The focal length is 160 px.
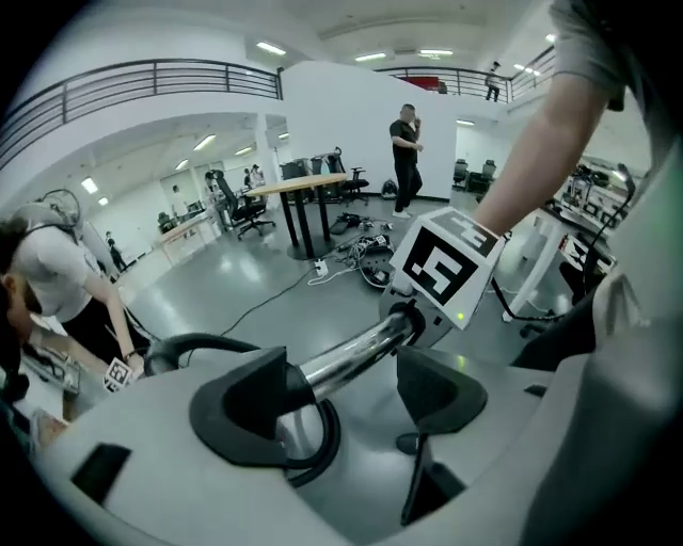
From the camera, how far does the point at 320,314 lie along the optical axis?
1.118 metres

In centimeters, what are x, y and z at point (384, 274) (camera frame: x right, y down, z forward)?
(34.4, 4.1, 130.9)

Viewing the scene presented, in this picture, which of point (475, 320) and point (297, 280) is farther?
point (297, 280)

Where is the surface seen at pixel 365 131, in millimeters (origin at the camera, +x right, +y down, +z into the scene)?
(506, -3124, 2977)

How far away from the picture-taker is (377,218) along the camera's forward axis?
2.558 m

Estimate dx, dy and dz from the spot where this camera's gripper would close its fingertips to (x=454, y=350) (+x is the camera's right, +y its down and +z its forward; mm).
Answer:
(642, 421, 671)

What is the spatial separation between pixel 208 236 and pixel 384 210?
11.817ft

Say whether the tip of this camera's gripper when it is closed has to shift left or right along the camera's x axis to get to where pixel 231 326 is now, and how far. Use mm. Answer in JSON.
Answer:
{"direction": "left", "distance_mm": 874}

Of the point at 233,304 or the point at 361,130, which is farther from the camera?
the point at 361,130

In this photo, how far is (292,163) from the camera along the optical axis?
3384 mm

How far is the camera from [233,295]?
1.351 m

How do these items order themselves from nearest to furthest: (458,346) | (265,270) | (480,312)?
(458,346) < (480,312) < (265,270)

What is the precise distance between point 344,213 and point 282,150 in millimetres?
3457

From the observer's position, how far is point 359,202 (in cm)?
347.0

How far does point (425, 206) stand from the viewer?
295.7 cm

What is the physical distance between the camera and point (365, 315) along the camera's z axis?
107.3 centimetres

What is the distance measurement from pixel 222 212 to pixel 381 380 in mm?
4158

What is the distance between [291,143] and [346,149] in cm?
164.6

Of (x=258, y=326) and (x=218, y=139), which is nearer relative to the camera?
(x=258, y=326)

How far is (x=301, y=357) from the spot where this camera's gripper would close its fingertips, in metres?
0.922

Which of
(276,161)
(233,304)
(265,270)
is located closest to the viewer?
(233,304)

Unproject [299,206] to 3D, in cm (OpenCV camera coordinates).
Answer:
(-40.8, -59.2, 142.3)

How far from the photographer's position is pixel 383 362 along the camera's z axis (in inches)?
31.56

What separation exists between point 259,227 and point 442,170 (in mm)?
3996

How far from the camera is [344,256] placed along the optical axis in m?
1.683

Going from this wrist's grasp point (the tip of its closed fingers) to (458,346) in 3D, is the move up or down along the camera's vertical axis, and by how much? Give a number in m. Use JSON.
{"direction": "down", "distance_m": 0.406}

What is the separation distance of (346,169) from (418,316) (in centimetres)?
431.0
